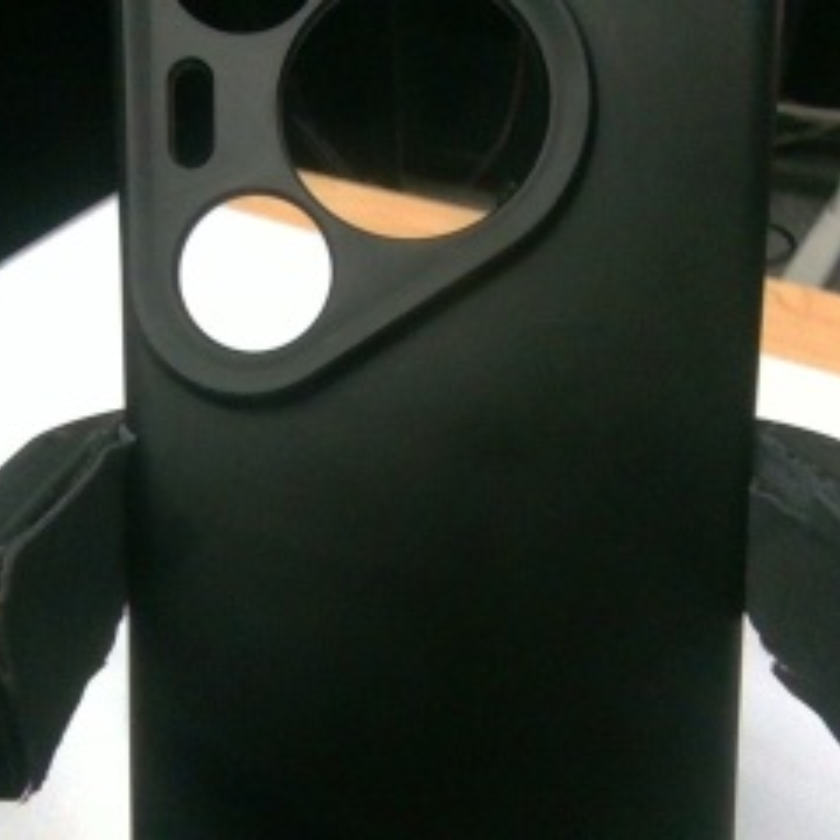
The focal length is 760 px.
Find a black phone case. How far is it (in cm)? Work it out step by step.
Pixel: (439, 502)
Opposite edges: (127, 420), (750, 420)
Apparent span = 750 - 127 = 623 px
Physical span ≈ 6.6 cm
Distance from the camera = focal length × physical span / apparent span = 760 × 6.6 / 623 = 8.1 cm
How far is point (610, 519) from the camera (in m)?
0.079
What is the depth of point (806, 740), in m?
0.227
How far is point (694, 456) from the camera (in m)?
0.079
